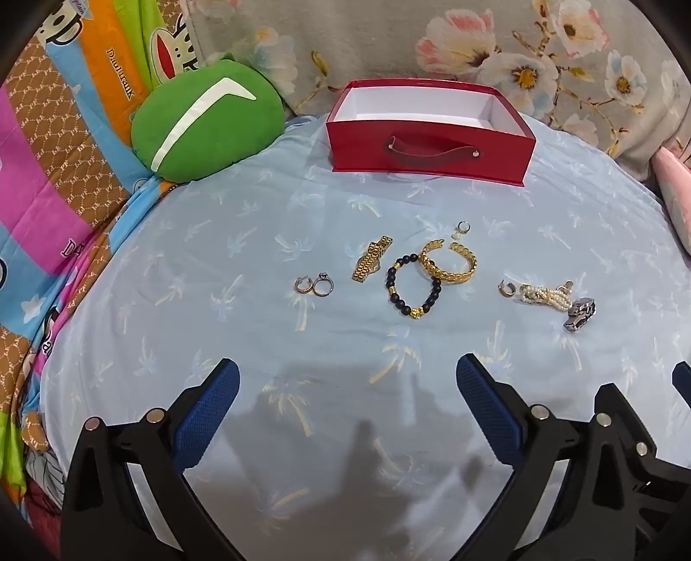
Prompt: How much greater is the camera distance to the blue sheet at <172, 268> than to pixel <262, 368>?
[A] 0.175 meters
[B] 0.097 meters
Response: B

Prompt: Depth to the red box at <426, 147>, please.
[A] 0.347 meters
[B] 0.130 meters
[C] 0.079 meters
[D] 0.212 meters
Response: A

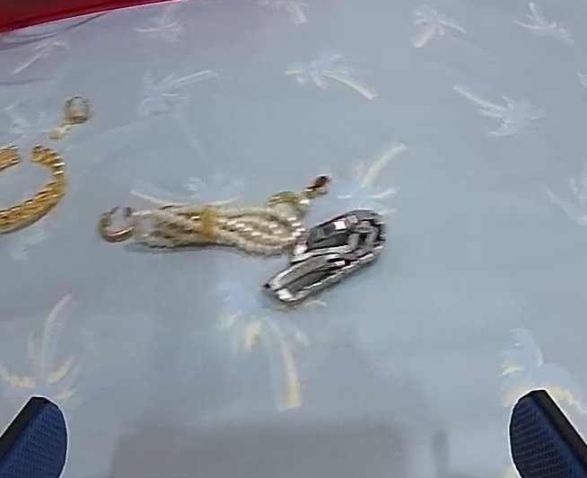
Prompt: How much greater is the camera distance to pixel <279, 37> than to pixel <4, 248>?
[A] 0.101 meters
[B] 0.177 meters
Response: A

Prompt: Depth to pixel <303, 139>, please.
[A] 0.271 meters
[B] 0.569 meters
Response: A

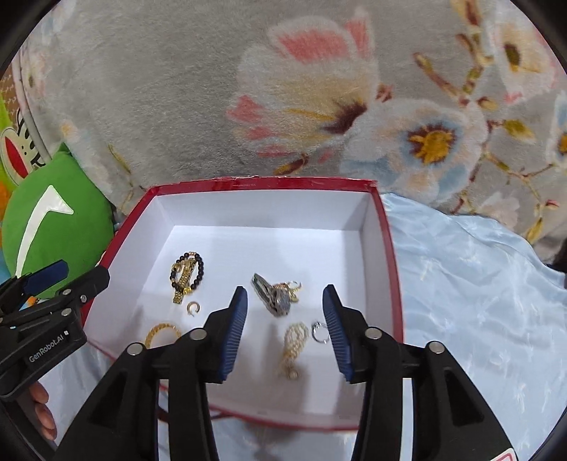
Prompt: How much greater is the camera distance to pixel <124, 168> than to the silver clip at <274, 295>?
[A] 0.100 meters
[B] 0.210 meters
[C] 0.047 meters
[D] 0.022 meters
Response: C

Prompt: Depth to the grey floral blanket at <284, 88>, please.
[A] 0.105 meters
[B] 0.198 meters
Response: B

